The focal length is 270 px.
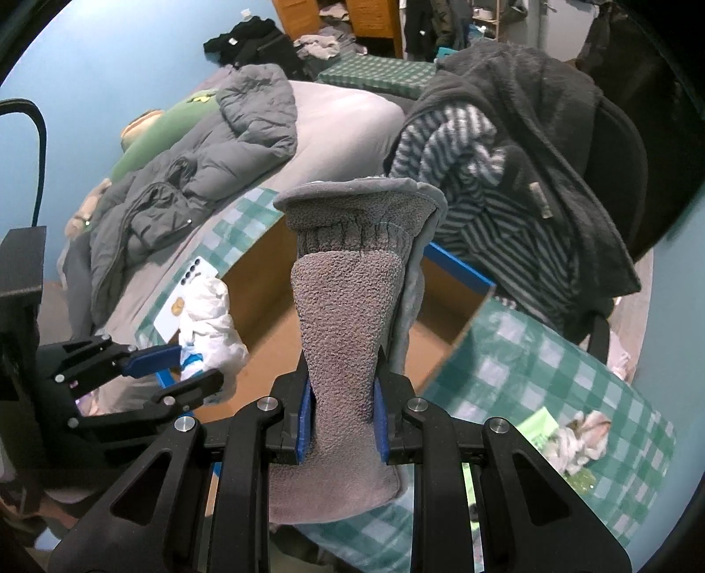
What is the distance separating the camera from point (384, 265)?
0.105 m

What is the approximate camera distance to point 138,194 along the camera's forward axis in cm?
76.8

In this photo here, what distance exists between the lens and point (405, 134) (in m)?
0.381

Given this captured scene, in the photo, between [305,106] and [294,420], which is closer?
[294,420]

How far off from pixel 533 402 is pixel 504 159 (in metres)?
0.331

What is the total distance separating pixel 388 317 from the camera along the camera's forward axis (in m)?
0.107

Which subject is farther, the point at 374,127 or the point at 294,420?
the point at 374,127

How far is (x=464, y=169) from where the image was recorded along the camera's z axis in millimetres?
355

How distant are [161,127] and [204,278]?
1.475 meters

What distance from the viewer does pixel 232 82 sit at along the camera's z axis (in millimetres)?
888

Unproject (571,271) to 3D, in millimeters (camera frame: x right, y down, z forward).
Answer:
(412, -24, 358)

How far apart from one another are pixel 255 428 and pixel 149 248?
102.2 cm

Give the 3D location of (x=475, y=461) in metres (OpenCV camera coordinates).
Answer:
(0.039, 0.052, 0.060)

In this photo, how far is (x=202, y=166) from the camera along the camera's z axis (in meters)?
0.843

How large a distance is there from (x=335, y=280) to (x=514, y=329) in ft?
0.958

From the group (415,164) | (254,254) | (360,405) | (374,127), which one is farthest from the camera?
(374,127)

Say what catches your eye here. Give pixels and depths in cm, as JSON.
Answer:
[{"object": "tabletop", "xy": [551, 366], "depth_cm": 25.4}, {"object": "sock", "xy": [348, 318], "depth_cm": 10.0}]

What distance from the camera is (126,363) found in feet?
0.432
